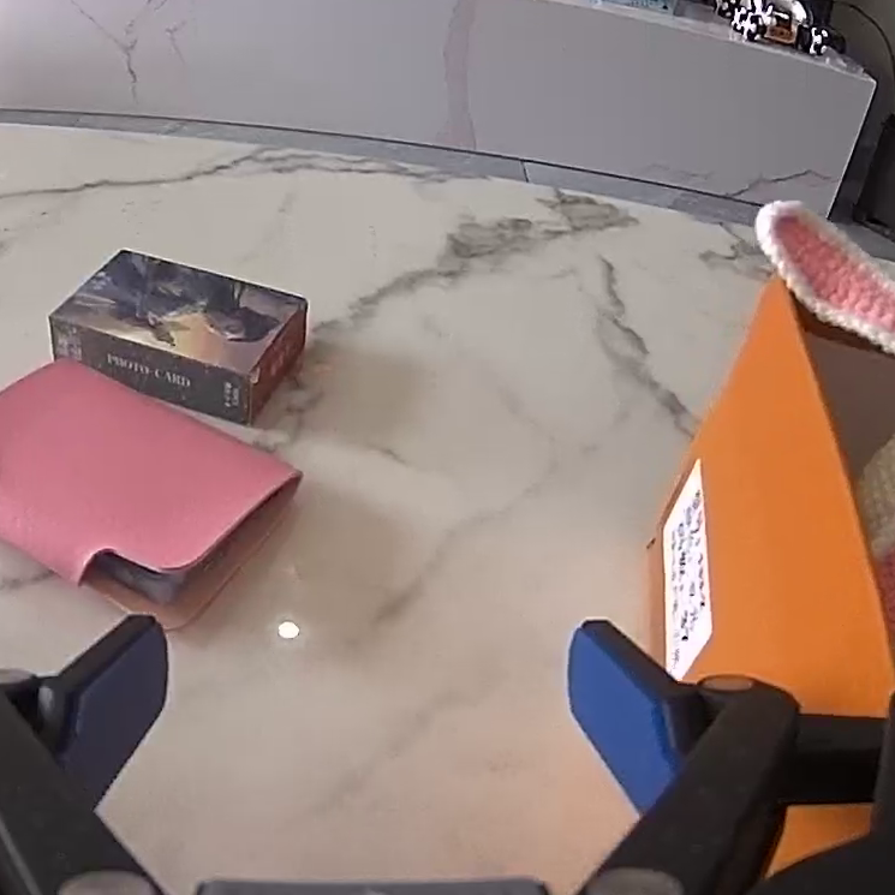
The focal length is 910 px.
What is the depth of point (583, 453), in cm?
34.2
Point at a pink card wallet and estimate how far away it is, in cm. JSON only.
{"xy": [126, 490], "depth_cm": 26.9}
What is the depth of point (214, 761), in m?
0.229
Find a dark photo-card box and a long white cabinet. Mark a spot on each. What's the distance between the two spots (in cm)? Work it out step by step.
Dark photo-card box: pixel (180, 334), depth ≈ 32.8 cm
Long white cabinet: pixel (270, 22), depth ≈ 138.4 cm
Offset in the image plane ≈ 63.5 cm
Depth offset = 138.4 − 32.8 = 105.6 cm
Straight-line distance = √(offset in the image plane² + depth offset²) = √(63.5² + 105.6²) = 123.2 cm
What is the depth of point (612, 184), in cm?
152.0
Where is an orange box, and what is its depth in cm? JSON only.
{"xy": [787, 550], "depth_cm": 18.4}
